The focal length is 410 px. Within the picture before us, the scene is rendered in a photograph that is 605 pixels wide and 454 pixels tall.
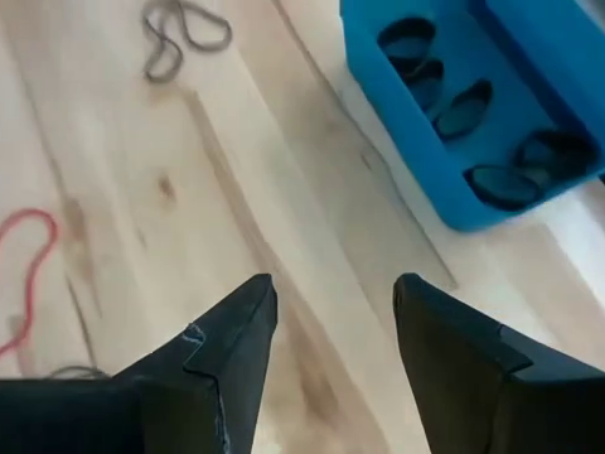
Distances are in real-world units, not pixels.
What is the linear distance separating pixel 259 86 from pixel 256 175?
0.075 m

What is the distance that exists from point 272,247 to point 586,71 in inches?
9.08

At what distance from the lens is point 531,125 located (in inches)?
11.48

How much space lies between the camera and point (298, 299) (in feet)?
0.868

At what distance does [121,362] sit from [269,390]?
0.310 ft

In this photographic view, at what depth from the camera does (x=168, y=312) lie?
26.5 centimetres

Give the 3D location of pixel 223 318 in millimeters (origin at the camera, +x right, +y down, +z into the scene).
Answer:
(-15, 17, 77)

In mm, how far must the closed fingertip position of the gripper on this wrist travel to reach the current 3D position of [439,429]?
40

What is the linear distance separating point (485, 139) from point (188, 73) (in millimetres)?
229

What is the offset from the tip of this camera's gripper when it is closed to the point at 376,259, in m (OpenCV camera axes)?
(0.038, 0.004, 0.161)

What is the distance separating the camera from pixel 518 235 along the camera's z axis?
27.2 cm

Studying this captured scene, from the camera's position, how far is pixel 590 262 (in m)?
0.265

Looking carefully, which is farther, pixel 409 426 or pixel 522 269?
pixel 522 269

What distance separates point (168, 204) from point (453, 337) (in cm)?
24.7

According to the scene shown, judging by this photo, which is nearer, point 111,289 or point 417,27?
point 111,289

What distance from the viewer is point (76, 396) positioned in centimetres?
3.4

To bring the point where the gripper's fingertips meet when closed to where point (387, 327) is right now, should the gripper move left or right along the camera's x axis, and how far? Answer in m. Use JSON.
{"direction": "right", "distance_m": 0.043}

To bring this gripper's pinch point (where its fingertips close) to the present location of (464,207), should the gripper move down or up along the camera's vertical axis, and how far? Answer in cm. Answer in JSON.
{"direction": "up", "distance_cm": 2.9}

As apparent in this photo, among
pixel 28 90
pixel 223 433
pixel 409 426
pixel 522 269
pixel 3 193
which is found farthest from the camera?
pixel 28 90

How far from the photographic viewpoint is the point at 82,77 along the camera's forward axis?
0.322 metres

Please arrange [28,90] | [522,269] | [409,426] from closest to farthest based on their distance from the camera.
[409,426]
[522,269]
[28,90]

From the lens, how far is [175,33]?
0.331 meters

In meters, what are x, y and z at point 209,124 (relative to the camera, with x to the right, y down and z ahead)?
(-0.069, -0.077, 0.305)

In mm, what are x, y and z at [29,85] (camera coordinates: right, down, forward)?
(-217, -113, 321)

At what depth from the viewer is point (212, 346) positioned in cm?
6.7

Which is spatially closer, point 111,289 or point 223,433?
point 223,433

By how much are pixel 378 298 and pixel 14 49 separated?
0.350m
